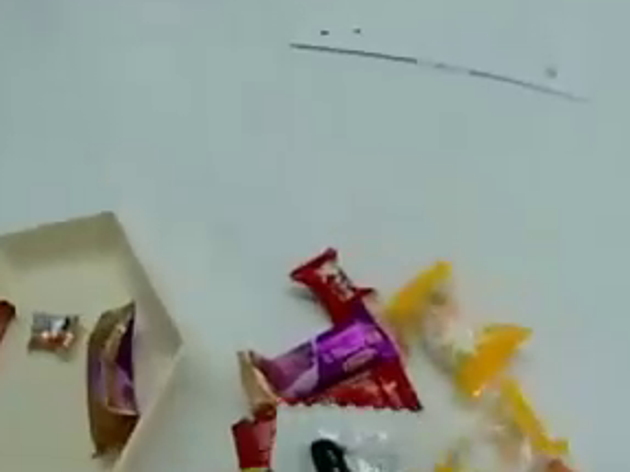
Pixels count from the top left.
Question: Camera distance of the spot at pixel (365, 295)?
1: 46.2 cm
2: 25.1 cm
Answer: 2

Question: Tell me how far into the scene the spot at pixel (284, 242) sits, measured from the camera.
1: 13.9 cm
2: 29.0 cm
3: 6.6 cm
Answer: 2

Question: Along the viewing direction, how far away is the spot at pixel (251, 271)?
1: 27.9 cm
2: 93.3 cm
3: 15.3 cm
4: 51.0 cm
Answer: 1

Question: Is the camera more than 30 cm away from the spot at pixel (244, 422)?
1: Yes
2: No
Answer: 2

Question: Which is the far one, the spot at pixel (227, 42) or the spot at pixel (128, 336)?
1: the spot at pixel (227, 42)
2: the spot at pixel (128, 336)
Answer: 1

Question: Tell me how far into the scene the spot at pixel (64, 1) sits, measured from the camera.
1: 36.9 cm
2: 66.2 cm
Answer: 2

Question: Let me check the distance from the spot at pixel (128, 336) to the spot at pixel (64, 1).
1: 223.8 cm
2: 127.9 cm
3: 73.1 cm
Answer: 3

Question: What distance separates the spot at pixel (284, 242) from the spot at pixel (365, 295)?
1: 11.2 cm
2: 6.7 cm
3: 30.9 cm
4: 18.6 cm
Answer: 2

